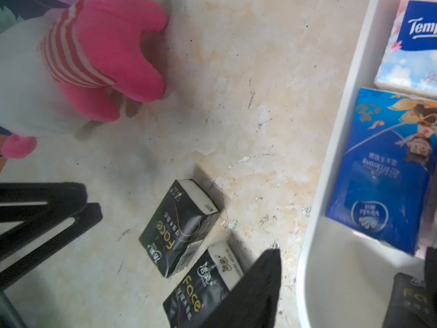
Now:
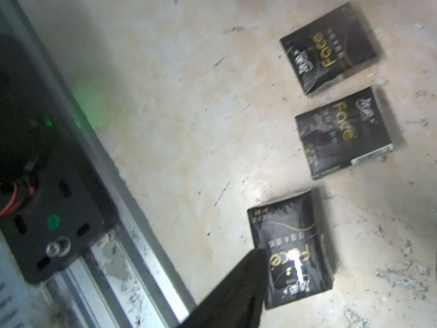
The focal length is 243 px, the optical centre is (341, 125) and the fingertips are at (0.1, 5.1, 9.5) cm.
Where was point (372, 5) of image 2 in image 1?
[208, 159]
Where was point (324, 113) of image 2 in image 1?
[178, 291]
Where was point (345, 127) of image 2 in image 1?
[194, 299]
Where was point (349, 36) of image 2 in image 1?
[178, 213]
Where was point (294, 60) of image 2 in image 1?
[150, 252]
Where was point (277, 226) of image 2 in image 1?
out of view
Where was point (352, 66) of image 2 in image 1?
[194, 233]
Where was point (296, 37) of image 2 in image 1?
[146, 233]
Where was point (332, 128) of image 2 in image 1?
[186, 303]
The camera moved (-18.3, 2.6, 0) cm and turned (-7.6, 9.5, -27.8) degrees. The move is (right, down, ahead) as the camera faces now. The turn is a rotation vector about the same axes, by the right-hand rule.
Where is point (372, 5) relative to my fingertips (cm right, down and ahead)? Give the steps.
In image 1: (208, 159)
Lens distortion: small
With the camera's turn undone = (208, 159) rotated by (7.6, -9.5, 27.8) degrees = (157, 45)
Parallax in x = 157 - 372 = -215 px
Pixels from centre = 157 - 341 = -184 px
Depth = (focal length * move right - pixels from centre * move ahead) / parallax = (243 * (-18.3) - (-184) * 0) / (-215) = (-4446.9 - 0) / (-215) = -4446.9 / (-215) = 20.7 cm
Right of the camera: about 2.6 cm
Down from the camera: about -9.5 cm
Offset = (right, down, depth) - fingertips = (2.6, -9.5, 20.7) - (0.1, 5.1, 9.5) = (2.5, -14.6, 11.2) cm
Would the fingertips close on that exact spot? no
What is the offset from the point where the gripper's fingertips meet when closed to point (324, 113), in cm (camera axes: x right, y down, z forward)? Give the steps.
In image 1: (178, 291)
Lens distortion: small
With the camera's turn undone = (178, 291) rotated by (7.6, -9.5, 27.8) degrees = (65, 160)
Parallax in x = 65 - 324 = -259 px
Pixels from centre = 65 - 341 = -276 px
Depth = (focal length * move right - pixels from centre * move ahead) / parallax = (243 * (-18.3) - (-276) * 0) / (-259) = (-4446.9 - 0) / (-259) = -4446.9 / (-259) = 17.2 cm
Right of the camera = (x - centre x) * depth / focal length = (324 - 341) * 17.2 / 243 = -1.2 cm
Down from the camera = (y - centre y) * depth / focal length = (113 - 125) * 17.2 / 243 = -0.8 cm
Offset = (right, down, depth) - fingertips = (-1.2, -0.8, 17.2) - (0.1, 5.1, 9.5) = (-1.3, -5.9, 7.7) cm
Would the fingertips close on that exact spot? no
